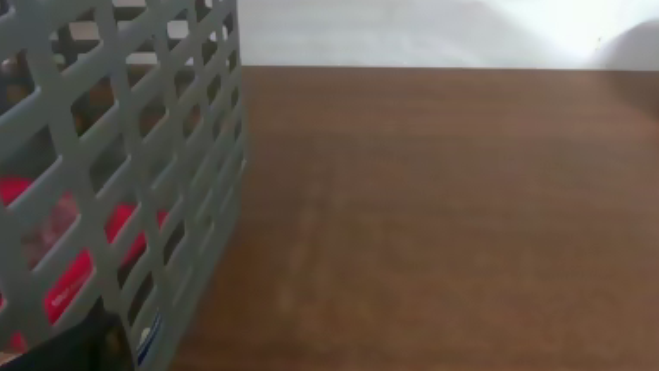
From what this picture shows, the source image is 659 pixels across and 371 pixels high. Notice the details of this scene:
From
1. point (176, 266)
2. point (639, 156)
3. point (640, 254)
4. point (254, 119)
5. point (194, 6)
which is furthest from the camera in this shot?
point (254, 119)

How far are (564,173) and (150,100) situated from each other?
1.041 feet

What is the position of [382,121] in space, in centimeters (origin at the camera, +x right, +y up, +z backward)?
(5.0, 6.0, -51.7)

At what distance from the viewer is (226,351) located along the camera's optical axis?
0.32 meters

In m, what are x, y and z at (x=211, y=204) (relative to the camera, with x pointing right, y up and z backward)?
(-0.067, -0.010, -0.341)

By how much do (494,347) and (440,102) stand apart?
0.970 feet

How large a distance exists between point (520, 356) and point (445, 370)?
4.1 centimetres

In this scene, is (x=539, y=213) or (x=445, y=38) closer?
(x=539, y=213)

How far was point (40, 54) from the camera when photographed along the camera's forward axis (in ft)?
0.54

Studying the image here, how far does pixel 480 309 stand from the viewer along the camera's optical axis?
0.32 m

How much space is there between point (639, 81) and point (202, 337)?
0.48 m

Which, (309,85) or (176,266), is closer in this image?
(176,266)

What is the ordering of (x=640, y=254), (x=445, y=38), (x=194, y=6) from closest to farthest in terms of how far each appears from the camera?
(x=194, y=6) → (x=640, y=254) → (x=445, y=38)

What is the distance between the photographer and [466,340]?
1.000 feet

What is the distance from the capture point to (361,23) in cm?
61.2

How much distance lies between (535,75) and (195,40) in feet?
1.36

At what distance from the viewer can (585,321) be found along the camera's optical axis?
0.997ft

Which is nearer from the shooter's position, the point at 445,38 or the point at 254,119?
the point at 254,119

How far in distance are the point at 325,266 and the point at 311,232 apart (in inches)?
1.44

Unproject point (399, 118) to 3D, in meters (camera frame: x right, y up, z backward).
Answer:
(0.066, 0.063, -0.520)

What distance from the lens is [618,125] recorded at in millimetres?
475

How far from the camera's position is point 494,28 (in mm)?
580

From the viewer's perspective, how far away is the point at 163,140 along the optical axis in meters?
0.26
